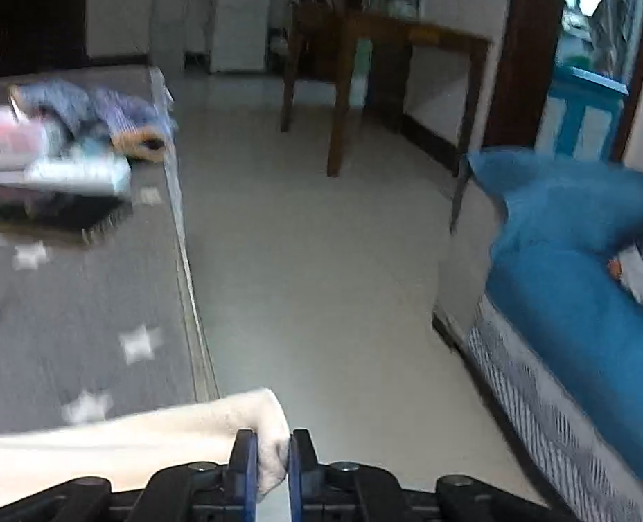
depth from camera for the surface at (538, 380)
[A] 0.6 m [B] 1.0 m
[B]
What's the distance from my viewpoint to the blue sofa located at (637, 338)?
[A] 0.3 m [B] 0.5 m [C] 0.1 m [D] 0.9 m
[D]
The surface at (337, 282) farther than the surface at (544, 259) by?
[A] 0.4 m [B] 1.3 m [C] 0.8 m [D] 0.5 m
[D]
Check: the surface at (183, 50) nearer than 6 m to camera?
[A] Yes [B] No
[A]
